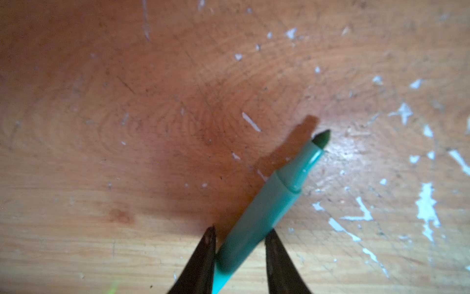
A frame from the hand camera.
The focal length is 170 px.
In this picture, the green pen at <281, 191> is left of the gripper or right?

right

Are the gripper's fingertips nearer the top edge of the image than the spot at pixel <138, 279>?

yes

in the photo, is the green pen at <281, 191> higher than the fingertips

yes

